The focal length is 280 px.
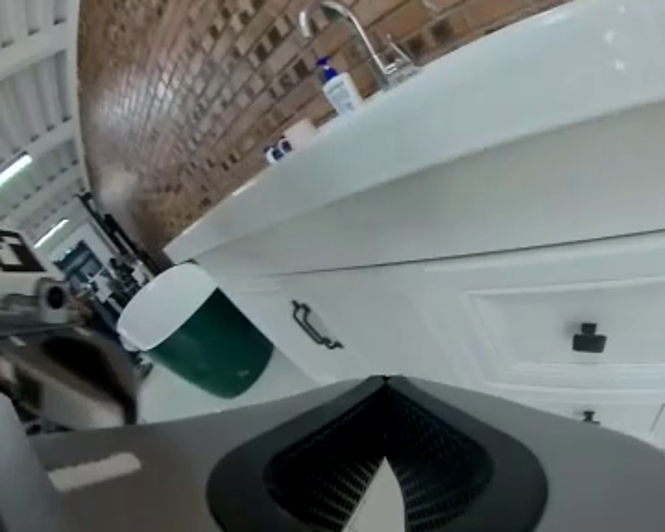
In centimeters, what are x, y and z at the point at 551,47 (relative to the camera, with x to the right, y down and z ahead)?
(9.4, -10.0, 7.8)

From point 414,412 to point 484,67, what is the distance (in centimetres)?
15.6

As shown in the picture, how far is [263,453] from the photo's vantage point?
6.0 cm

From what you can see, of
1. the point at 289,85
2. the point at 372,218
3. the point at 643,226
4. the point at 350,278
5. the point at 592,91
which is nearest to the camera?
the point at 592,91

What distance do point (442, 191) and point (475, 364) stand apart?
26.5 centimetres

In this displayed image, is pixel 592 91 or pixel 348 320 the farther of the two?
pixel 348 320

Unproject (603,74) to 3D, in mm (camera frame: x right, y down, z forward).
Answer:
(117, -86, 70)

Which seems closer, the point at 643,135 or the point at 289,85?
the point at 643,135

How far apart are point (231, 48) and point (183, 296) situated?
4.728ft

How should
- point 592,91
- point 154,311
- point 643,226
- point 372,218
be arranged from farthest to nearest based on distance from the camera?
point 154,311
point 372,218
point 643,226
point 592,91

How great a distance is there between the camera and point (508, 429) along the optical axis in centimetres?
5.6

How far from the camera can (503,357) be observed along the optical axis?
29.3 cm

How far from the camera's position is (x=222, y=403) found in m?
1.626

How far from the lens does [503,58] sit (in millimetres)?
96

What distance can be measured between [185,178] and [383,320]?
1.746m

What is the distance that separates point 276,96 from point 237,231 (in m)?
0.702

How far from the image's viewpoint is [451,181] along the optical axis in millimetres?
190

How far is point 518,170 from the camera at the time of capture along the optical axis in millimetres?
152

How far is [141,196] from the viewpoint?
8.324 ft

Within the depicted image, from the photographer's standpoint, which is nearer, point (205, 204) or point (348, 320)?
point (348, 320)

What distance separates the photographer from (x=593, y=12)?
0.056 m

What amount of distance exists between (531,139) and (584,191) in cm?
5.2

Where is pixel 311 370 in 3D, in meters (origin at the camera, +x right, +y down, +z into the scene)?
(-0.075, 0.335, 0.893)
